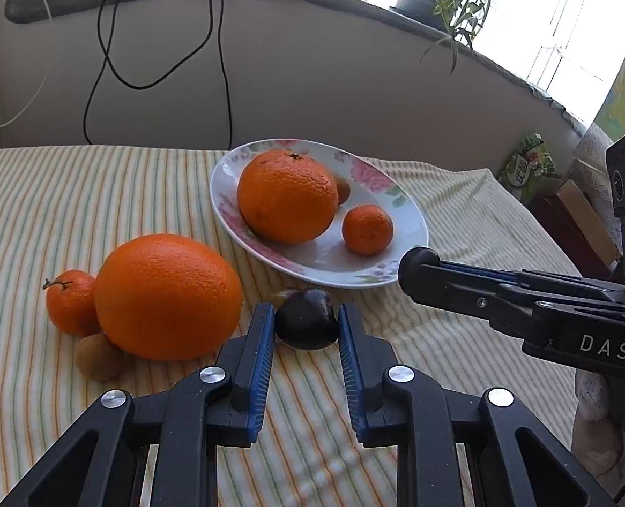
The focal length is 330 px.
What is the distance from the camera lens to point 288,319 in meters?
0.116

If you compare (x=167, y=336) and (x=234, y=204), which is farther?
(x=234, y=204)

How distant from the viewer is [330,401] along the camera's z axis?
171mm

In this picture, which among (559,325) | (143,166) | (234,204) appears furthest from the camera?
(143,166)

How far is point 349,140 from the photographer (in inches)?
23.34

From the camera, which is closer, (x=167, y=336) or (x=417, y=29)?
(x=167, y=336)

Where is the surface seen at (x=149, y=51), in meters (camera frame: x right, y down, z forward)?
(-0.226, -0.276, 0.352)

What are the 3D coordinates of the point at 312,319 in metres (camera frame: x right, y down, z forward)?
(0.000, 0.023, 0.114)

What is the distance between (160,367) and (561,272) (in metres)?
0.448

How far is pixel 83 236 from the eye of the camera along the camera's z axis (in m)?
0.194

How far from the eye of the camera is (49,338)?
0.140 m

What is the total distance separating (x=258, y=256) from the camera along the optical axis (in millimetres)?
192

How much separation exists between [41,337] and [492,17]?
1.963m

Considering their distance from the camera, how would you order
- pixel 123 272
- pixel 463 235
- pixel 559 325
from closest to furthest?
pixel 559 325 → pixel 123 272 → pixel 463 235

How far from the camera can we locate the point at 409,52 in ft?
1.589

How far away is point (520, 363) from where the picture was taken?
0.224m

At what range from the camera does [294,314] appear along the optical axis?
0.116m

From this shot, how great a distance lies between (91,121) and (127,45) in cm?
13.2

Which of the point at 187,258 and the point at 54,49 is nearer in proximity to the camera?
the point at 187,258

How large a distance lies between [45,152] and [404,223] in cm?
35.2

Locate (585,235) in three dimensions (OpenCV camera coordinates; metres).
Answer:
(0.708, -0.028, 0.639)

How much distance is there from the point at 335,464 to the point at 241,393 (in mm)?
105

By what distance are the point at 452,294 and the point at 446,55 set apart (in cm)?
57.2
